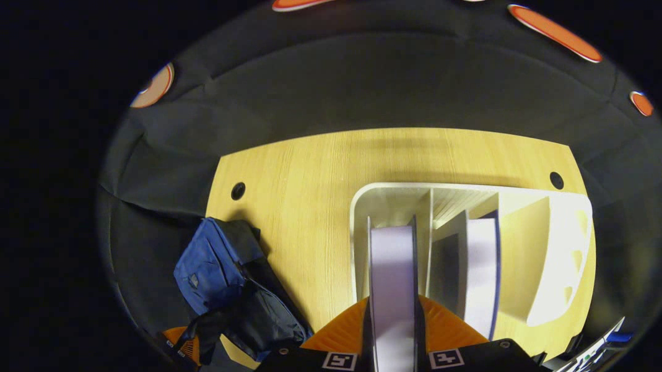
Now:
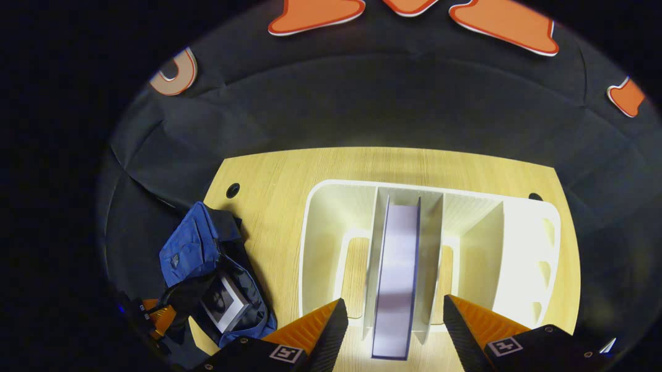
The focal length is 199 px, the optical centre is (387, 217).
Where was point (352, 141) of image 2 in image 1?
[368, 124]
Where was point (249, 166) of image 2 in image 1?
[252, 162]
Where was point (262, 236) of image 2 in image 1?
[282, 241]
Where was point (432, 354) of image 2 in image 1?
hidden
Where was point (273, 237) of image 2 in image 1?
[296, 238]
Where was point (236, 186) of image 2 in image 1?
[240, 185]
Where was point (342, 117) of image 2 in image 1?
[360, 101]
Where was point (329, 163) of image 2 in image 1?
[344, 149]
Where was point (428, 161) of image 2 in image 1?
[452, 142]
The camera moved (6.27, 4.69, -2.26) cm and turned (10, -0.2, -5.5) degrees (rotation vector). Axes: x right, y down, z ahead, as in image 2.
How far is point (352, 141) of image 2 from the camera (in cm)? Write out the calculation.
Match in image 1: (368, 124)
Lens distortion: too large to triangulate
Depth by eye ≈ 43.5 cm
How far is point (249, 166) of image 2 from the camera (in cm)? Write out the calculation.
Match in image 1: (252, 162)
Lens distortion: too large to triangulate
Depth by eye ≈ 48.4 cm
